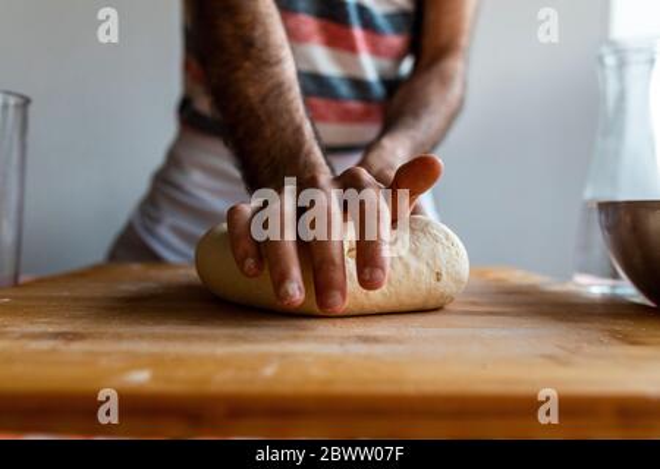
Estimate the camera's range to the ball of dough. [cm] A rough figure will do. About 82 cm.
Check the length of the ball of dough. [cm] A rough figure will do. About 22 cm.
